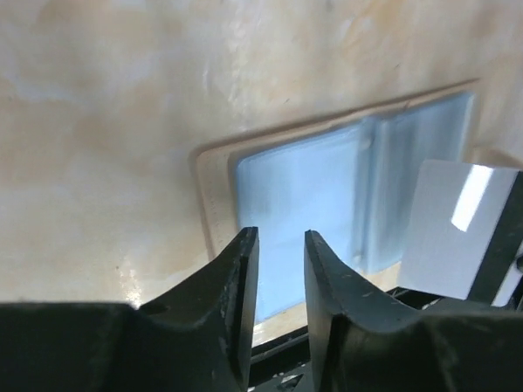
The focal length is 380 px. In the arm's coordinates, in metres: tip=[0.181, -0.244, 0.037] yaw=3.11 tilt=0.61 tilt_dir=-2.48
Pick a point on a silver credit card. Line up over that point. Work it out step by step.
Silver credit card: at (461, 225)
Spot straight below the gripper: (254, 213)
Gap right in the picture ≈ 0.079 m
Gap up in the picture ≈ -0.005 m
Picture right, in the arm's axes = (cos(yaw), sin(yaw)) = (cos(3.11), sin(3.11)) = (-1.000, 0.032)
Picture up, in the arm's axes = (-sin(yaw), cos(yaw)) = (-0.032, -1.000)
Move = gap right × picture right + gap up × picture up = 0.079 × (-1.000, 0.032) + (-0.005) × (-0.032, -1.000) = (-0.079, 0.008) m
Target = tip + move = (0.181, -0.244) + (-0.079, 0.008) = (0.102, -0.236) m
Length of the move = √((-0.079)² + 0.008²) = 0.079 m
Lined up to begin with (within 0.02 m)? 0.079 ≥ 0.02, so no
